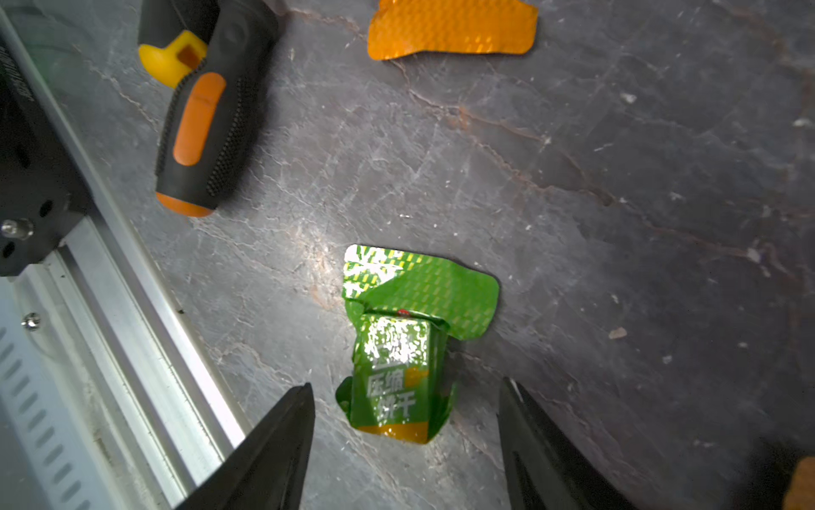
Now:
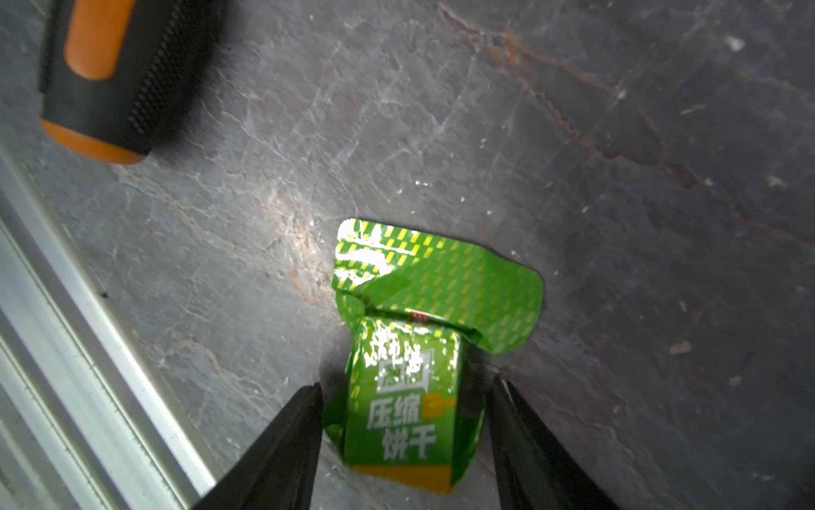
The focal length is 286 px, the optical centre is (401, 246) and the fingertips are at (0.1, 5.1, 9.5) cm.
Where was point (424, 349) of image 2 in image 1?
[405, 335]
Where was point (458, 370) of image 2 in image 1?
[429, 349]
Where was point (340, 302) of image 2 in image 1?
[348, 308]
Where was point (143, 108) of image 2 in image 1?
[215, 179]
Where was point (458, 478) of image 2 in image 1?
[434, 433]
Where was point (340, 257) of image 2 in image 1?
[347, 274]
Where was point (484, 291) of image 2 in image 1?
[450, 292]
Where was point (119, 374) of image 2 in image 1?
[188, 371]
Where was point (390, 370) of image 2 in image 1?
[381, 352]
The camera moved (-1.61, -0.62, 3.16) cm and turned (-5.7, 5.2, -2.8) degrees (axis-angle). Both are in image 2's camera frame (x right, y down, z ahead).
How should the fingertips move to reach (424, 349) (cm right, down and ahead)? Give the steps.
In image 1: (405, 335)
Lens distortion: small
With the camera's turn undone = (405, 335) rotated by (5.7, -5.2, 2.8) degrees = (376, 304)
Parallax in x = 376 - 424 = -48 px
Pixels from centre = 376 - 401 = -25 px
Depth = (focal length * move right - pixels from centre * move ahead) / parallax = (286 * (-1.61) - (-25) * 3.16) / (-48) = (-460.46 - (-79)) / (-48) = -381.46 / (-48) = 7.9 cm
Right of the camera ≈ 0.6 cm
Down from the camera ≈ 2.7 cm
Offset = (right, down, depth) - fingertips = (0.6, 2.7, 7.9) - (0.1, 5.1, 9.5) = (0.5, -2.4, -1.6) cm
Between the fingers? no
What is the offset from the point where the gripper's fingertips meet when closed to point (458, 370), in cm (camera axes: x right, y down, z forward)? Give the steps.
In image 1: (429, 349)
Lens distortion: small
With the camera's turn undone = (429, 349) rotated by (5.7, -5.2, 2.8) degrees = (398, 318)
Parallax in x = 398 - 458 = -60 px
Pixels from centre = 398 - 401 = -3 px
Depth = (focal length * move right - pixels from centre * move ahead) / parallax = (286 * (-1.61) - (-3) * 3.16) / (-60) = (-460.46 - (-9.48)) / (-60) = -450.98 / (-60) = 7.5 cm
Right of the camera ≈ 1.5 cm
Down from the camera ≈ 3.0 cm
Offset = (right, down, depth) - fingertips = (1.5, 3.0, 7.5) - (0.1, 5.1, 9.5) = (1.4, -2.1, -2.0) cm
Between the fingers? no
